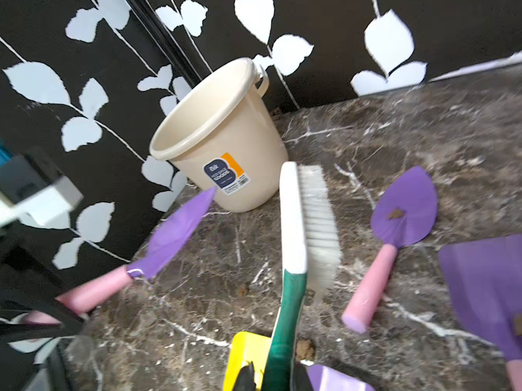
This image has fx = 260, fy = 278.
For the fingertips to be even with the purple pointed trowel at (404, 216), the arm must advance 9.2 inches.
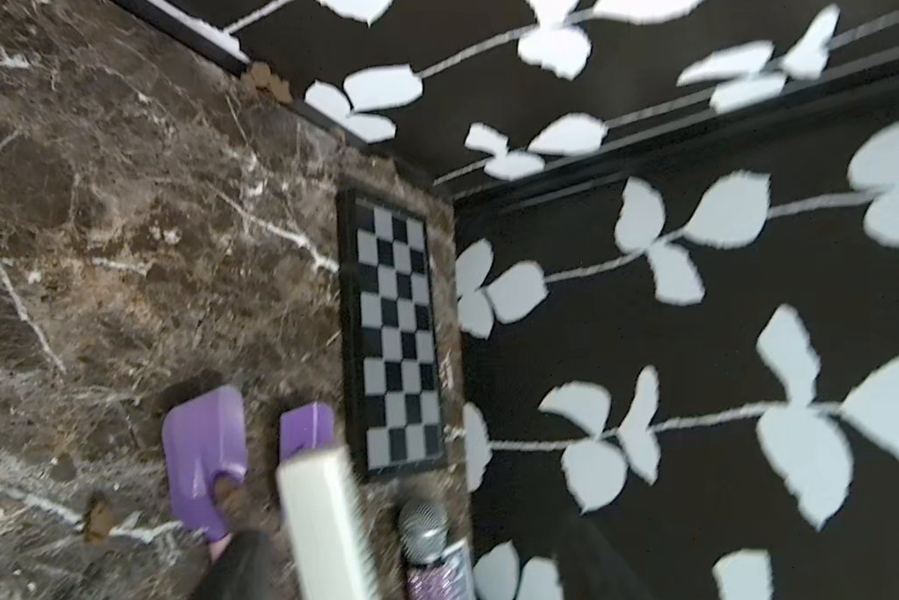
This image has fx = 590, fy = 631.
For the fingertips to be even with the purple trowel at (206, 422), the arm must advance 10.8 inches.
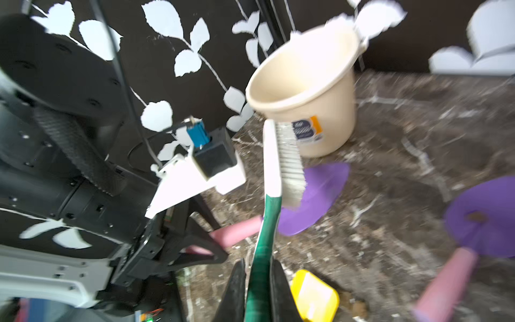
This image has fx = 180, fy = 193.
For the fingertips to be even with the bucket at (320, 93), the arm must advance 8.9 inches.
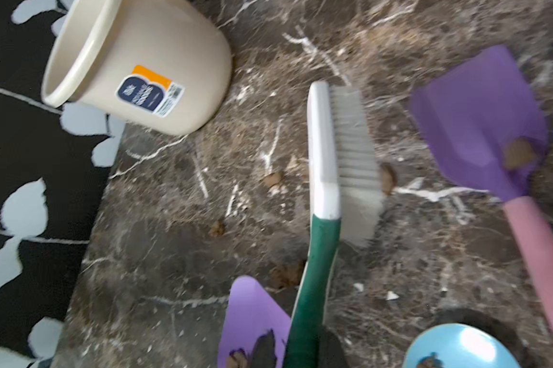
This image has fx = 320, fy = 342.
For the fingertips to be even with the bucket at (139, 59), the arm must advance 12.4 inches.
